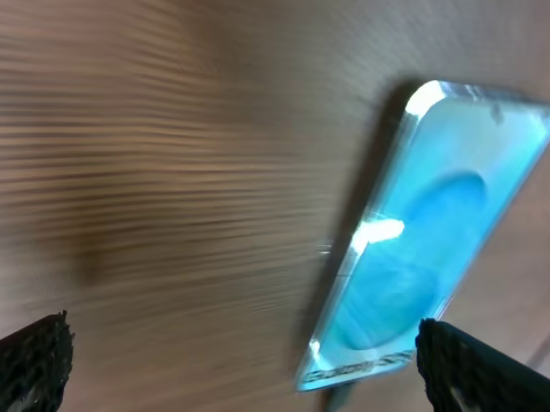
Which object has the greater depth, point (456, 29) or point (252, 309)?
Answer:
point (252, 309)
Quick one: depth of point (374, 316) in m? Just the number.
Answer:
0.163
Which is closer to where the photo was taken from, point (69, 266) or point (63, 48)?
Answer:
point (63, 48)
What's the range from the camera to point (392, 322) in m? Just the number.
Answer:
0.172
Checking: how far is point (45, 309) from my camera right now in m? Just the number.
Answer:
0.101
